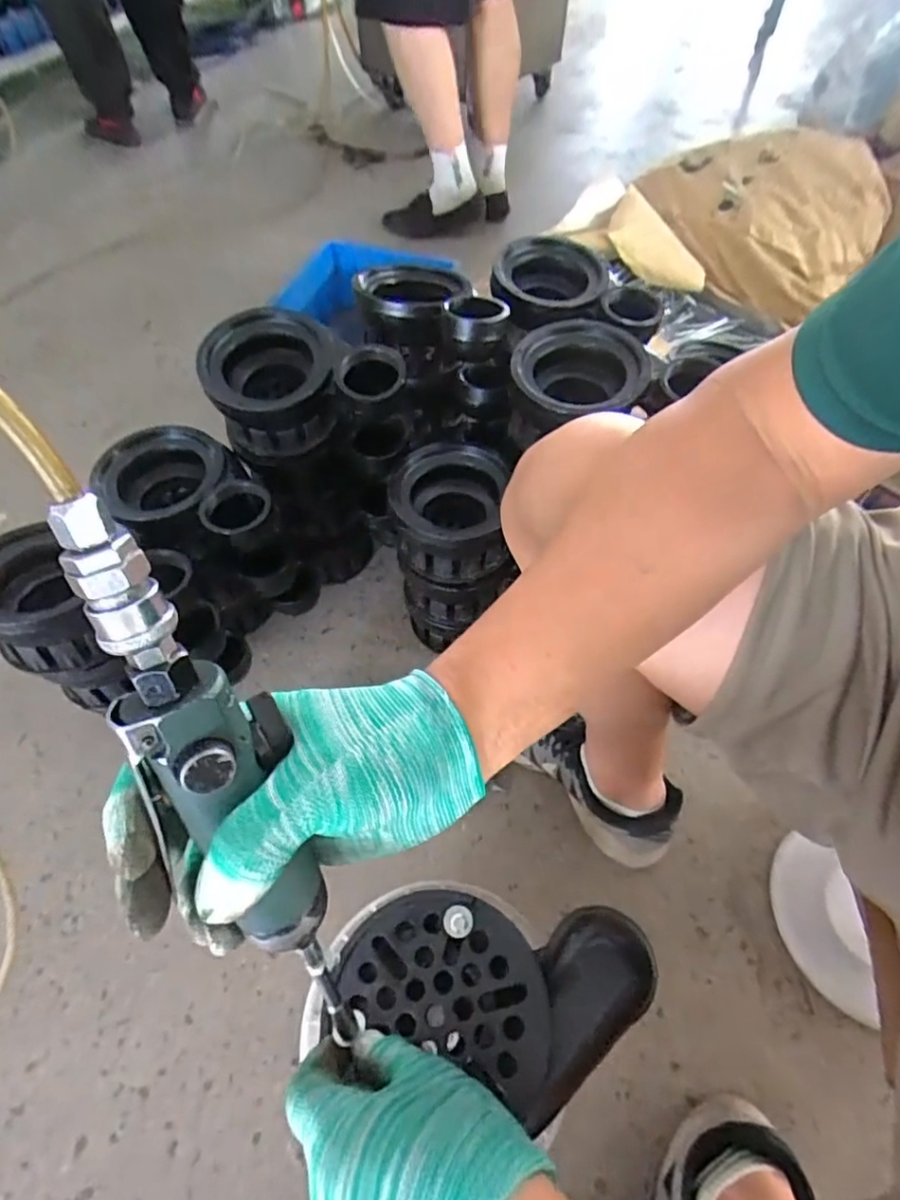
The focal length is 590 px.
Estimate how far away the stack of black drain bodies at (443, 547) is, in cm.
74.0
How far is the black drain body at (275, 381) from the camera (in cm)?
67.3
